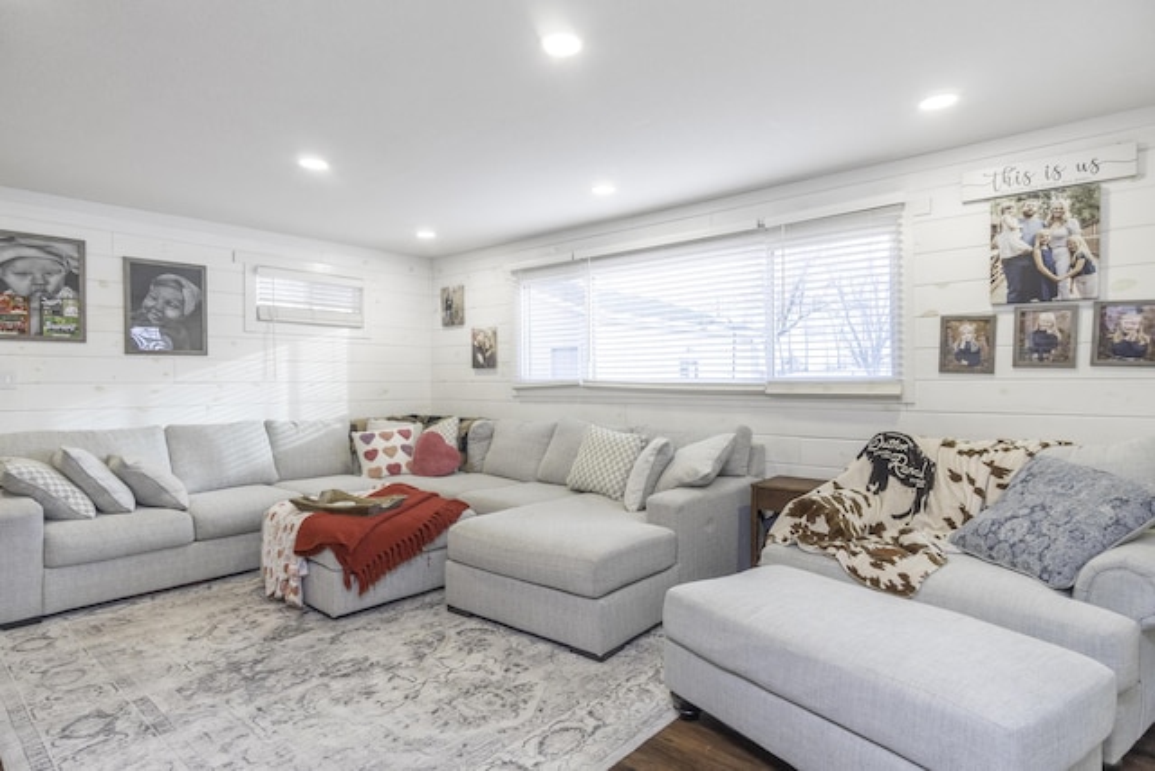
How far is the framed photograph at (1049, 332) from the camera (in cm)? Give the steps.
Edge pixels: (1013, 336), (1077, 336)
True span ≈ 29.3 cm
Apparent span = 1077 - 1013 = 64 px
Focal length ≈ 640 px
Depth = focal length · true span / apparent span = 640 · 29.3 / 64 = 293.0 cm
